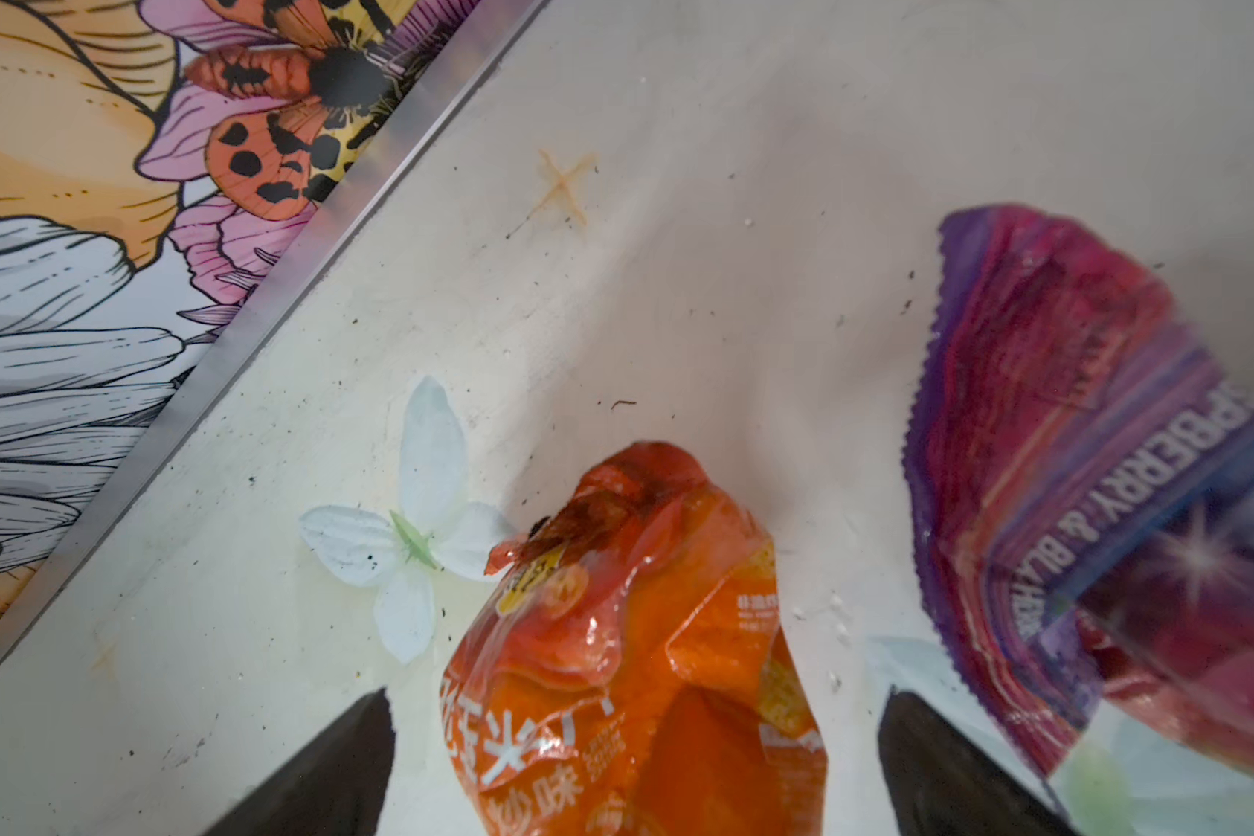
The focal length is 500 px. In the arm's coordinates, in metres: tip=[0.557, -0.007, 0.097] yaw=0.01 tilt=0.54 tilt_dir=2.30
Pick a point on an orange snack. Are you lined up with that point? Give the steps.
Orange snack: at (633, 660)
Going straight down, the gripper lands at: (656, 681)
Error right in the image ≈ -0.004 m
Error up in the image ≈ 0.006 m
Image right, in the arm's axes = (cos(yaw), sin(yaw)) = (cos(0.01), sin(0.01)) = (1.000, 0.010)
Image up, in the arm's axes = (-sin(yaw), cos(yaw)) = (-0.010, 1.000)
Move = error right × image right + error up × image up = -0.004 × (1.000, 0.010) + 0.006 × (-0.010, 1.000) = (-0.004, 0.006) m
Target = tip + move = (0.557, -0.007) + (-0.004, 0.006) = (0.553, -0.001) m
Distance to move = √((-0.004)² + 0.006²) = 0.007 m
Lined up (within 0.02 m)? 0.007 < 0.02, so yes
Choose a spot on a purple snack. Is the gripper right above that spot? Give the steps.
Purple snack: at (1095, 505)
Going straight down, the gripper lands at: (656, 681)
Error right in the image ≈ 0.071 m
Error up in the image ≈ 0.042 m
Image right, in the arm's axes = (cos(yaw), sin(yaw)) = (cos(0.01), sin(0.01)) = (1.000, 0.010)
Image up, in the arm's axes = (-sin(yaw), cos(yaw)) = (-0.010, 1.000)
Move = error right × image right + error up × image up = 0.071 × (1.000, 0.010) + 0.042 × (-0.010, 1.000) = (0.071, 0.043) m
Target = tip + move = (0.557, -0.007) + (0.071, 0.043) = (0.628, 0.036) m
Distance to move = √(0.071² + 0.043²) = 0.083 m
Lined up (within 0.02 m)? 0.083 ≥ 0.02, so no
